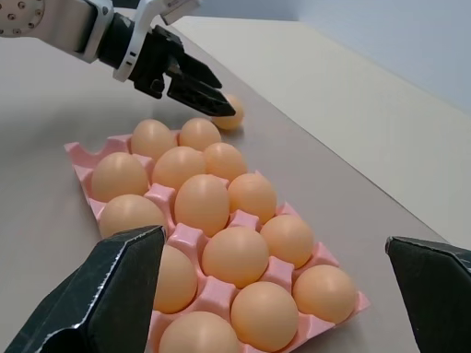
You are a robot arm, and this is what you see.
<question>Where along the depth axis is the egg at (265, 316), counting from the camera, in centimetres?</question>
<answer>Roughly 19.9 cm.</answer>
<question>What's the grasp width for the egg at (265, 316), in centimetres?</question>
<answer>Roughly 3.9 cm.</answer>
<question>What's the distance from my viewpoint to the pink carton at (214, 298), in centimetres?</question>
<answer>Roughly 21.1 cm.</answer>
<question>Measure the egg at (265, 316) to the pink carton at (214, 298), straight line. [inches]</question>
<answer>Roughly 1.3 in.</answer>
